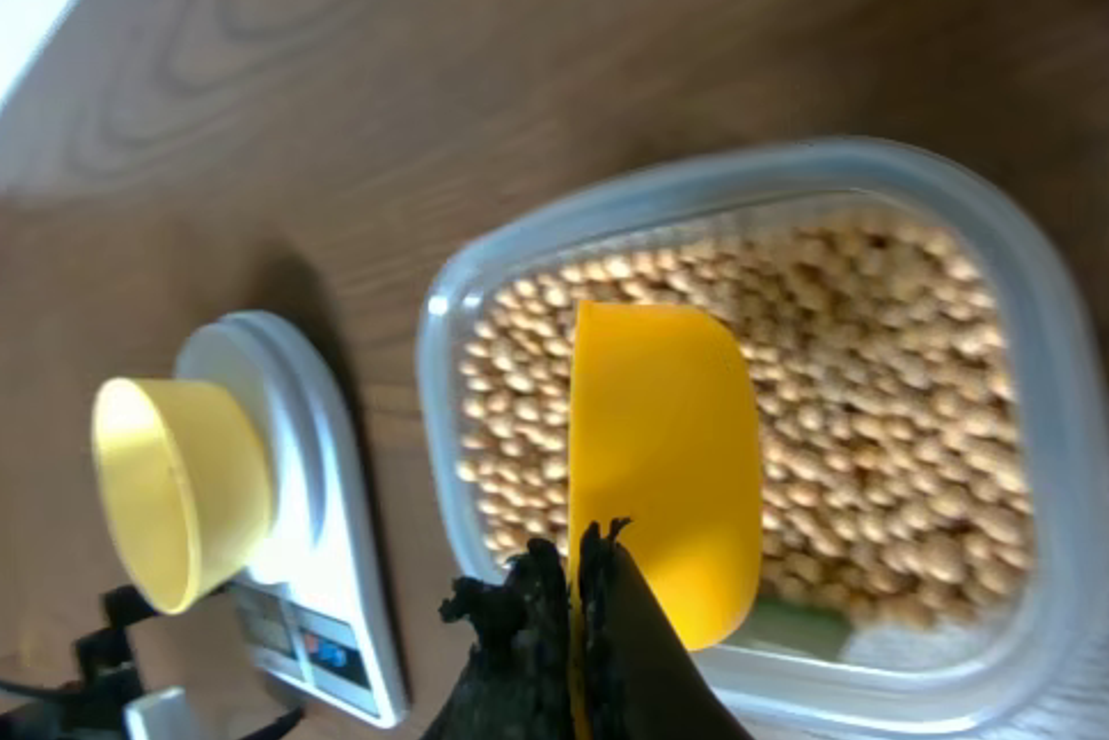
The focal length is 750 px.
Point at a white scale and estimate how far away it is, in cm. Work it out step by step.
Location: (310, 594)
Endpoints: (240, 311), (344, 708)
Size in the image = sqrt((344 - 240)^2 + (708 - 311)^2) = 410 px
Real size ≈ 22.2 cm
Depth = focal length * real size / size in the image = 750 * 22.2 / 410 = 40.6 cm
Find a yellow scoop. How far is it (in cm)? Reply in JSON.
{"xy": [686, 486], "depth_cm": 11.5}
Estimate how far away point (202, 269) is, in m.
0.47
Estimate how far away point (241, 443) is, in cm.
35.8
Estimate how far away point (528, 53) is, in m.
0.27
